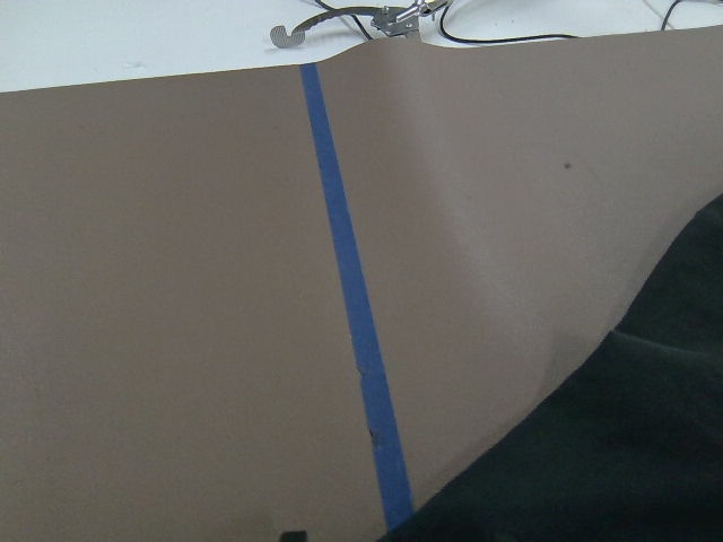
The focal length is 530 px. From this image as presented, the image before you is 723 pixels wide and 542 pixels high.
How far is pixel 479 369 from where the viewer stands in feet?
0.659

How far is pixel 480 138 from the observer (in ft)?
0.930

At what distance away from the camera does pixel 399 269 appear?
0.229 m

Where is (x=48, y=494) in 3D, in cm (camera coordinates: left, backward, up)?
(10.4, -17.3, -7.3)

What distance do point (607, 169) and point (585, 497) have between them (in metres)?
0.169

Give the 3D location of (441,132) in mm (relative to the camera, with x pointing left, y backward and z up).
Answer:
(-43, -286, 77)

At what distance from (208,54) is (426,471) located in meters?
0.479

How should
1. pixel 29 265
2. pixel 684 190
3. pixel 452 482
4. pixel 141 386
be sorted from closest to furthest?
pixel 452 482 → pixel 141 386 → pixel 29 265 → pixel 684 190

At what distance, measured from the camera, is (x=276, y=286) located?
224 mm

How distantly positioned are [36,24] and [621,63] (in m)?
0.570

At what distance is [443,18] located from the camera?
563mm

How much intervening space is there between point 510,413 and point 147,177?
203mm

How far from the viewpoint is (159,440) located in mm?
184

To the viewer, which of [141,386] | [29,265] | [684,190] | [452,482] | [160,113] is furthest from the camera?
[160,113]

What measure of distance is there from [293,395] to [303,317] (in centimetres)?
3.4

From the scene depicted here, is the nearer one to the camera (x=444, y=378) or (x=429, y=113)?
(x=444, y=378)

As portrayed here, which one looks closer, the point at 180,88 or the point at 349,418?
the point at 349,418

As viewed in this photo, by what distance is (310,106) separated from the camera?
299mm

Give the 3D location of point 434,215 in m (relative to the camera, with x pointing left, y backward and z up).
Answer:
(-0.034, -0.249, 0.028)

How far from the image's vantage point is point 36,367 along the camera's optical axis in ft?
0.658

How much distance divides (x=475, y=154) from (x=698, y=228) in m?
0.109

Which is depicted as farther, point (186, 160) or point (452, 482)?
point (186, 160)

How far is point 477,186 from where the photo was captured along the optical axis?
26.1cm
